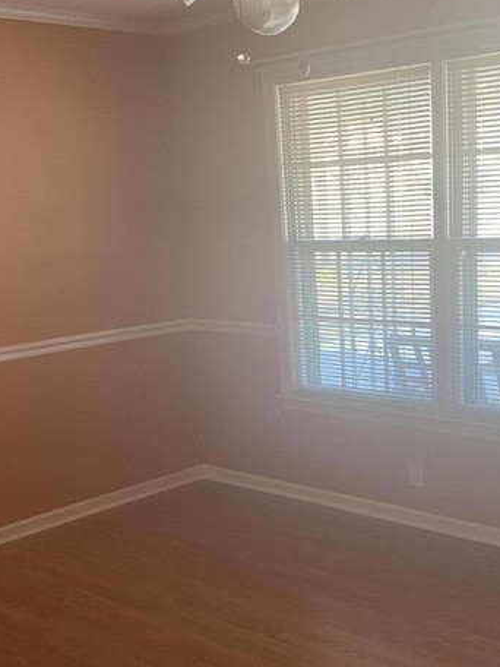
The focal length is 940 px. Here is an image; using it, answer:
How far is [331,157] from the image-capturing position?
14.3ft

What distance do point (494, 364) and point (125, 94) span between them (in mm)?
2291

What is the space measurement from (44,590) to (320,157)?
7.45 ft

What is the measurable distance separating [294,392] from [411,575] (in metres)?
1.30

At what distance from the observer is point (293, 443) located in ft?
15.6

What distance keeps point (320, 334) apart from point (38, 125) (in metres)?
1.61

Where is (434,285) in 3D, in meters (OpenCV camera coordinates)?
(0.80, -0.20, 4.04)

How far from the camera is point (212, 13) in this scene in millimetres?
4602

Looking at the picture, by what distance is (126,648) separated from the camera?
3250 millimetres

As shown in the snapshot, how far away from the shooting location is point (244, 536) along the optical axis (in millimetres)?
4292

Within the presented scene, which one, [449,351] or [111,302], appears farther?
[111,302]

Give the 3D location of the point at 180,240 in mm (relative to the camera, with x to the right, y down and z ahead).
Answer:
(-363, -484, 5105)

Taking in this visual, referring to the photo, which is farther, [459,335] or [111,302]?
[111,302]

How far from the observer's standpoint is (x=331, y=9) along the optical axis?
425 cm

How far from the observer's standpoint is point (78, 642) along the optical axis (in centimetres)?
332

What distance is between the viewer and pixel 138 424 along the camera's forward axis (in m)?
4.97

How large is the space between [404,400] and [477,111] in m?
1.28

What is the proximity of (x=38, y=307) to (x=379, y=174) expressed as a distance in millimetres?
1698

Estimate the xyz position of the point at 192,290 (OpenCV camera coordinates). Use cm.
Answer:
(-30, -22, 510)

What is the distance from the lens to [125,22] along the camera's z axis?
4.77 meters

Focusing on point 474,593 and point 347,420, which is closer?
point 474,593
